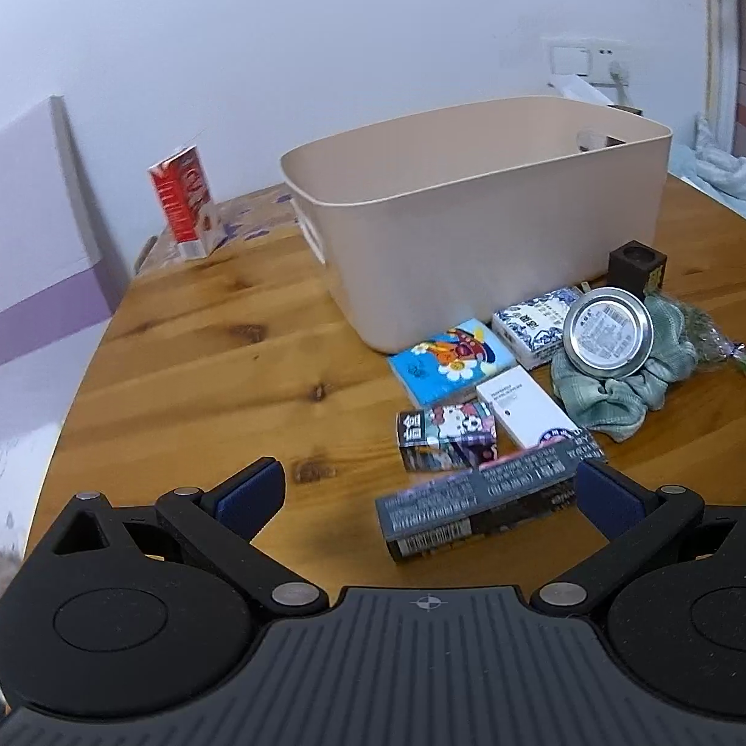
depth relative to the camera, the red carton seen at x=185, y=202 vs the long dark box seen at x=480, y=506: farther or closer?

Farther

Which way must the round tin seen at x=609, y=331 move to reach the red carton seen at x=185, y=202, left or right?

Left

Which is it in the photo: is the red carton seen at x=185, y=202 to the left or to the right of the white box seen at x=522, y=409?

Left

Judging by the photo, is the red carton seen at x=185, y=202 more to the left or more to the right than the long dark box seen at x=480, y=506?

Left

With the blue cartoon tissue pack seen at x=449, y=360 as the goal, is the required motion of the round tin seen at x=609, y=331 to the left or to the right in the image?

Left

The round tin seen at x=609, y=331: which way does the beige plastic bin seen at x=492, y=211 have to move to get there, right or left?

Right

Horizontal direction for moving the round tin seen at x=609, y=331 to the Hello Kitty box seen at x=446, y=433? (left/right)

Left

